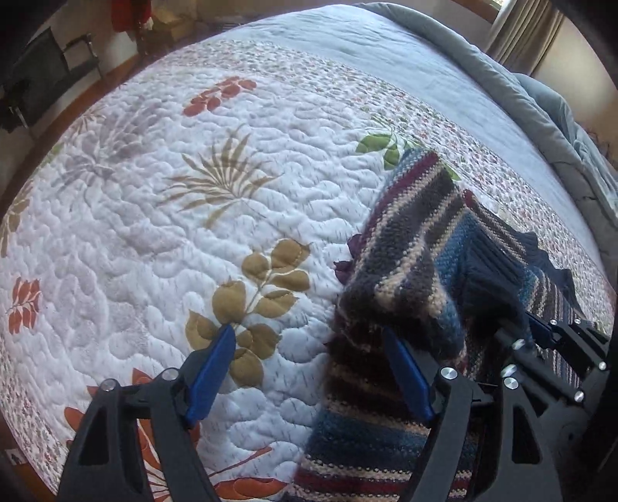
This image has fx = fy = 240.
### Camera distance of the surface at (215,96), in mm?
219 millimetres

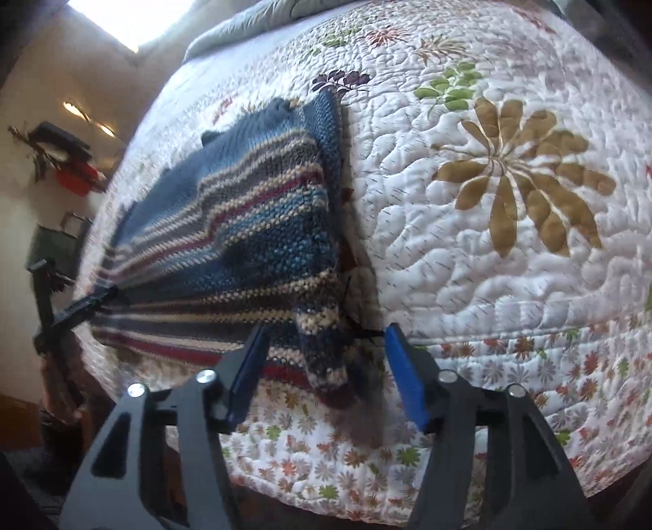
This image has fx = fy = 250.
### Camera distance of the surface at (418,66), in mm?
184 millimetres

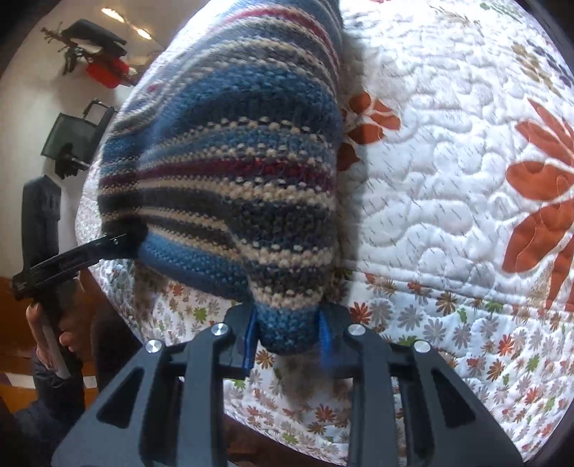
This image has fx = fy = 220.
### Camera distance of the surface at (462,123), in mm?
96 millimetres

